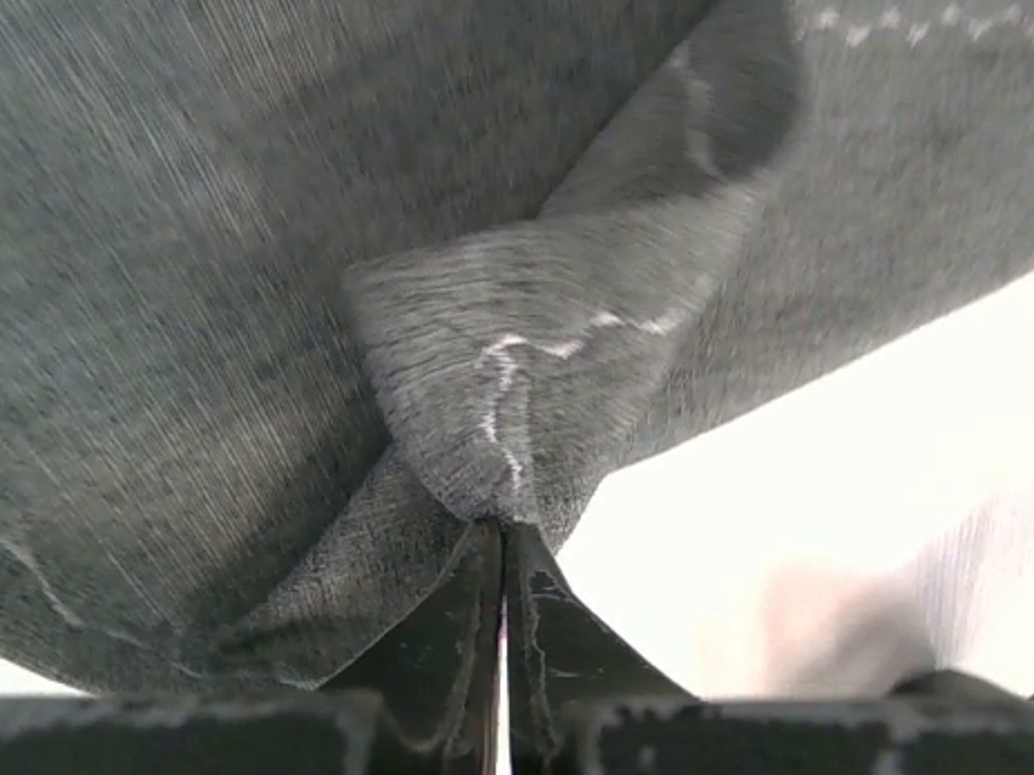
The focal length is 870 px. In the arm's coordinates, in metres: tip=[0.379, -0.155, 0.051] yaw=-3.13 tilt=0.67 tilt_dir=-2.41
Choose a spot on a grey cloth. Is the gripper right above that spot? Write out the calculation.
Grey cloth: pixel (253, 244)
Spot straight below the gripper: (473, 516)
Error right in the image ≈ -0.026 m
Error up in the image ≈ 0.047 m
Image right, in the arm's axes = (cos(yaw), sin(yaw)) = (cos(-3.13), sin(-3.13)) = (-1.000, -0.012)
Image up, in the arm's axes = (-sin(yaw), cos(yaw)) = (0.012, -1.000)
Move = error right · image right + error up · image up = -0.026 · (-1.000, -0.012) + 0.047 · (0.012, -1.000) = (0.027, -0.047) m
Target = tip + move = (0.379, -0.155) + (0.027, -0.047) = (0.406, -0.202) m
Length of the move = √(0.027² + (-0.047)²) = 0.054 m
Lined up (within 0.02 m)? 0.054 ≥ 0.02, so no
